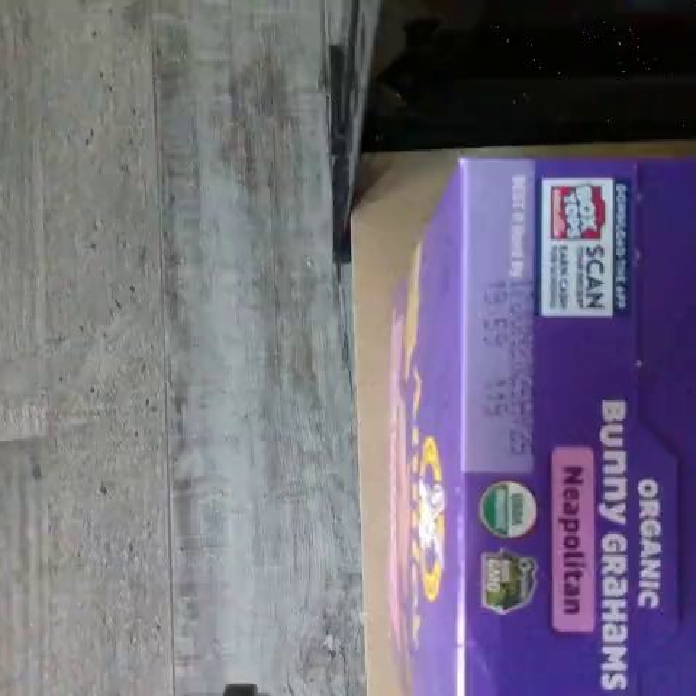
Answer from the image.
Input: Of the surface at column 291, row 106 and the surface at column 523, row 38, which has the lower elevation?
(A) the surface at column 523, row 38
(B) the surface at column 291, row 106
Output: B
